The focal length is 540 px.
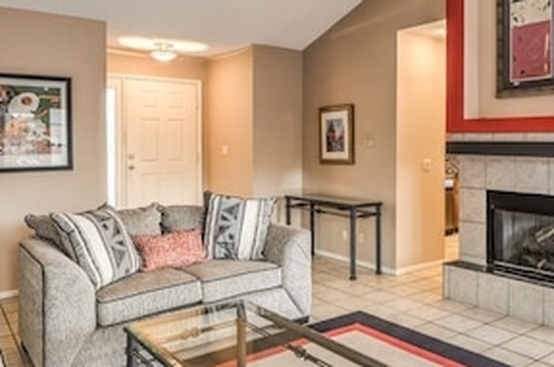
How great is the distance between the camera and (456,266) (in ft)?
14.3

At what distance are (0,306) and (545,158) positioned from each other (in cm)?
436

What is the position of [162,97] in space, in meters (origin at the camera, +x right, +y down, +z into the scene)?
(-1.37, -1.11, 7.05)

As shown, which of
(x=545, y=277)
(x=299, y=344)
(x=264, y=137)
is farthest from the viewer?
(x=264, y=137)

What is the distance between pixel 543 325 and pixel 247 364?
230 centimetres

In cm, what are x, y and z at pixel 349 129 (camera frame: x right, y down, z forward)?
(78, -57, 562)

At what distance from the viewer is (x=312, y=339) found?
2479mm

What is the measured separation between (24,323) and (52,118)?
2.22 meters

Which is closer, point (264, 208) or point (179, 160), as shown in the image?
point (264, 208)

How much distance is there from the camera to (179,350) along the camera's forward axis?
2582 millimetres

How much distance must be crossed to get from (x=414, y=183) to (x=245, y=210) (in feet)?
6.55

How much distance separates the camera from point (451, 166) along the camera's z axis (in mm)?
6871

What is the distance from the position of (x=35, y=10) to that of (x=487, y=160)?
4.06 meters

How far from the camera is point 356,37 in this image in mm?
5492

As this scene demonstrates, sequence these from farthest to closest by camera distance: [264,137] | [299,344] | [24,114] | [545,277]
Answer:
1. [264,137]
2. [24,114]
3. [545,277]
4. [299,344]

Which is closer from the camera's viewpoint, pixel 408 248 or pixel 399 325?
pixel 399 325

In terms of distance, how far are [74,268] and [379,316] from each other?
6.94ft

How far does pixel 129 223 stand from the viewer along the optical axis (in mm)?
3945

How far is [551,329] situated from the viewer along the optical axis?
3.58 metres

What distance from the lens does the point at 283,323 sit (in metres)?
2.75

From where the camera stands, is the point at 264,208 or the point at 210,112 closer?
the point at 264,208

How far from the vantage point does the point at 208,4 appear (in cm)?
511

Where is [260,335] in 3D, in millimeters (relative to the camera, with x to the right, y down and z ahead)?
(-53, 730, 2792)
